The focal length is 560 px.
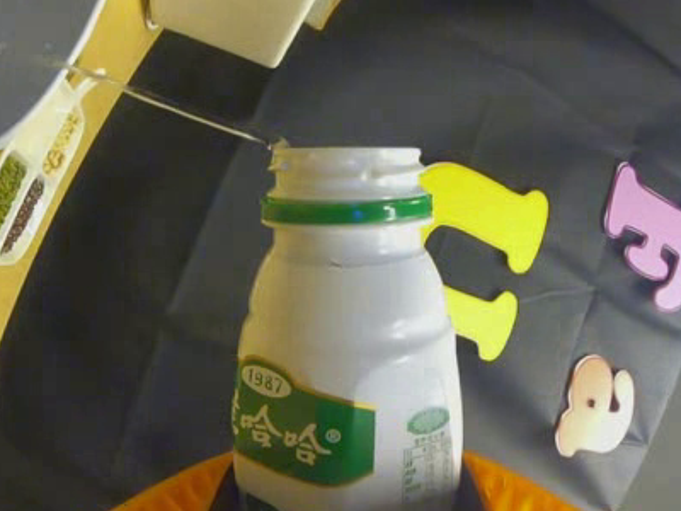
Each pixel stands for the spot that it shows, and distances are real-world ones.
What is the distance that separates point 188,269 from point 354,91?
1.343ft

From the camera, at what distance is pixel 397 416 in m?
0.107

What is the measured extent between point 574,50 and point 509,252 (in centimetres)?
50.5

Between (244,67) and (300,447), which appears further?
(244,67)

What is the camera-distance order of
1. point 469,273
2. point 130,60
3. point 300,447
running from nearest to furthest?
point 300,447
point 130,60
point 469,273

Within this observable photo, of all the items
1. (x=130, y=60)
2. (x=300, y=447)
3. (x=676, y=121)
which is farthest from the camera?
(x=676, y=121)

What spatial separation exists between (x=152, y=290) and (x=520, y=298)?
0.597m

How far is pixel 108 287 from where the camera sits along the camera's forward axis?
0.722 meters

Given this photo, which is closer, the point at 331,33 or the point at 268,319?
the point at 268,319

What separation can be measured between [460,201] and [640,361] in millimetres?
559

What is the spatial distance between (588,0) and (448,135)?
0.528m

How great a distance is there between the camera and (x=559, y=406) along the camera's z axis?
3.087 feet

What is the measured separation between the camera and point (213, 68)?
2.576 feet

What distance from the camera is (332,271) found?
0.108m

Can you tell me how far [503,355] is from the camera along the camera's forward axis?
0.907 metres

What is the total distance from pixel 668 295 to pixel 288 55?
92.7cm

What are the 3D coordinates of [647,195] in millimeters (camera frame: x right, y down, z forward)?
(634, -139, 1024)

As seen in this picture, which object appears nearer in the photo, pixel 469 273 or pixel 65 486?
pixel 65 486

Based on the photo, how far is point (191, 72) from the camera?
30.45 inches

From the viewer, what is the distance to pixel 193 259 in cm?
75.9

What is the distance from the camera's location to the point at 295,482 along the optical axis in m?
0.109

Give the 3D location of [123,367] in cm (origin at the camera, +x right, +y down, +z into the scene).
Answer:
(-30.1, 17.9, 72.1)

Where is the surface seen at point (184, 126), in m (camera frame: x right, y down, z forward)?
(-0.226, -0.211, 0.765)
